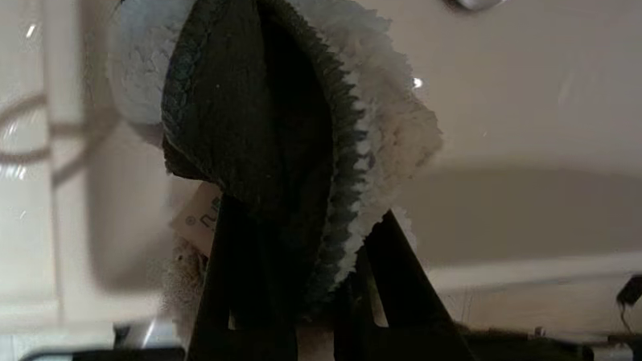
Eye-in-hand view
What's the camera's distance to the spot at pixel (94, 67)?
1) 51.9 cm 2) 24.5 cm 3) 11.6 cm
2)
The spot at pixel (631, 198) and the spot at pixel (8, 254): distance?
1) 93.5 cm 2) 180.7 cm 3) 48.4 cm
3)
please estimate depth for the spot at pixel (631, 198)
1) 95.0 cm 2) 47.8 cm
2)
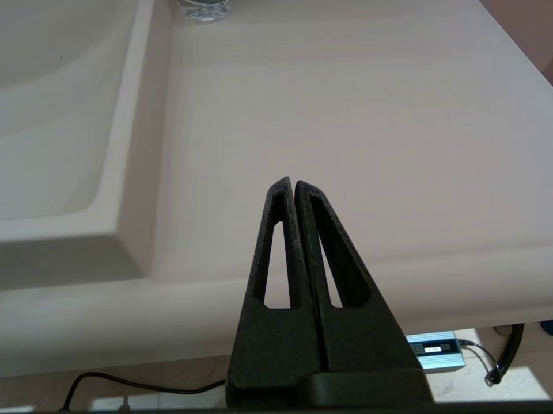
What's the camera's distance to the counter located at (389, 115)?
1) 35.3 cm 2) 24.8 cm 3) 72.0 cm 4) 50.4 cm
1)
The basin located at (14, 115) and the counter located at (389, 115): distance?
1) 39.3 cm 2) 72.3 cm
1)
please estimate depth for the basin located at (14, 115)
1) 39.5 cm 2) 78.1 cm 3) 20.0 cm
1)
